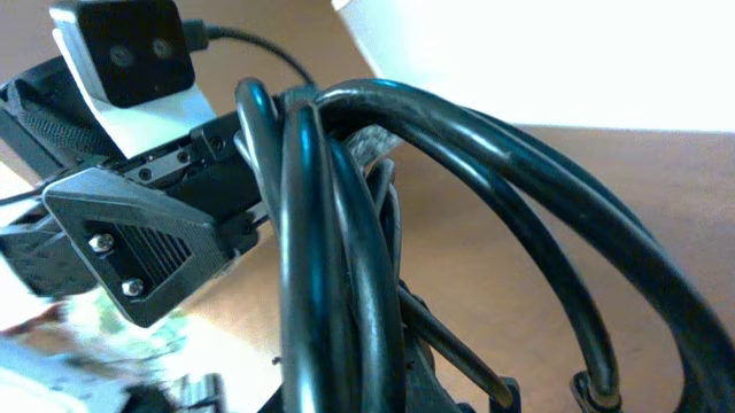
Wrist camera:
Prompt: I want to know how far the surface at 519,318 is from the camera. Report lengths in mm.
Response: 419mm

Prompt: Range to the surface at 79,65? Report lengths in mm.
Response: 163mm

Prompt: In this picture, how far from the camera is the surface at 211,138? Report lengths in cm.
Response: 19.1cm

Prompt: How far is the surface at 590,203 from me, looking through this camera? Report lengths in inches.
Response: 2.7in

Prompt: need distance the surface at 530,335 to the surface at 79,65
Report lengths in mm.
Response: 432mm

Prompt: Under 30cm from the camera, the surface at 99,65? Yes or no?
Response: yes

